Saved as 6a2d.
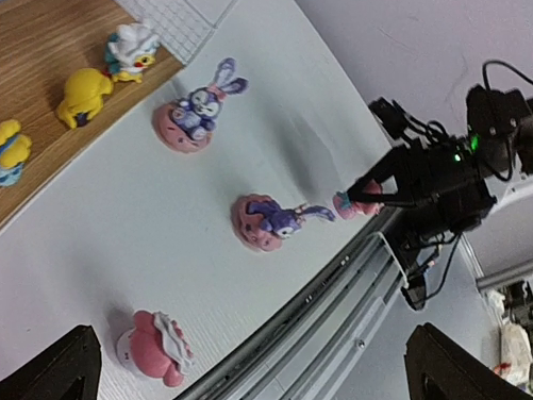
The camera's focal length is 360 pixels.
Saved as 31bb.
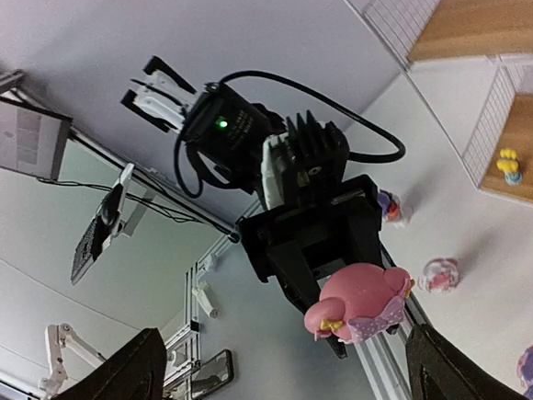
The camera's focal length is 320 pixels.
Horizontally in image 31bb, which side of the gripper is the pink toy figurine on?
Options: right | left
right
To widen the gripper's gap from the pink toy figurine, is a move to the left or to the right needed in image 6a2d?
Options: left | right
right
